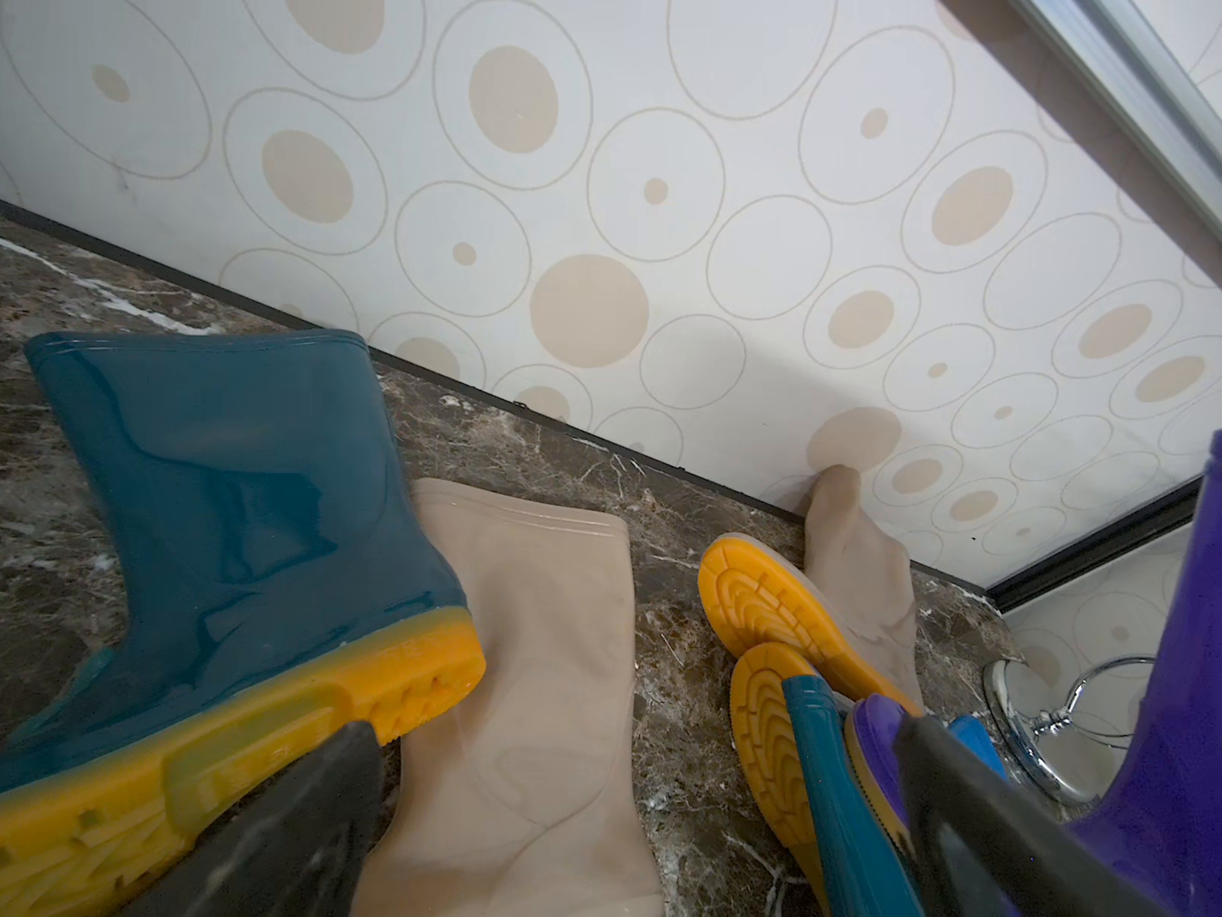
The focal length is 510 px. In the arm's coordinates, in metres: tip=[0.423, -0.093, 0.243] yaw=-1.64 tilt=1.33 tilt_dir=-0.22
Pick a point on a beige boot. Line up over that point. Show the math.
Beige boot: at (515, 835)
Spot straight below the gripper: (399, 903)
Offset right in the picture ≈ 0.043 m
Offset up in the picture ≈ 0.026 m
Picture right, in the arm's axes = (cos(yaw), sin(yaw)) = (cos(-1.64), sin(-1.64)) = (-0.069, -0.998)
Picture up, in the arm's axes = (-sin(yaw), cos(yaw)) = (0.998, -0.069)
Move = offset right * picture right + offset up * picture up = 0.043 * (-0.069, -0.998) + 0.026 * (0.998, -0.069) = (0.023, -0.045) m
Goal = tip + move = (0.423, -0.093) + (0.023, -0.045) = (0.446, -0.138) m
Distance to move = sqrt(0.023^2 + (-0.045)^2) = 0.051 m
Lined up before moving (within 0.02 m)? 0.051 >= 0.02, so no
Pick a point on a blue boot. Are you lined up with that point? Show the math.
Blue boot: at (302, 625)
Spot straight below the gripper: (399, 903)
Offset right in the picture ≈ -0.073 m
Offset up in the picture ≈ 0.082 m
Picture right, in the arm's axes = (cos(yaw), sin(yaw)) = (cos(-1.64), sin(-1.64)) = (-0.069, -0.998)
Picture up, in the arm's axes = (-sin(yaw), cos(yaw)) = (0.998, -0.069)
Move = offset right * picture right + offset up * picture up = -0.073 * (-0.069, -0.998) + 0.082 * (0.998, -0.069) = (0.087, 0.067) m
Goal = tip + move = (0.423, -0.093) + (0.087, 0.067) = (0.510, -0.026) m
Distance to move = sqrt(0.087^2 + 0.067^2) = 0.110 m
Lined up (within 0.02 m)? 0.110 >= 0.02, so no
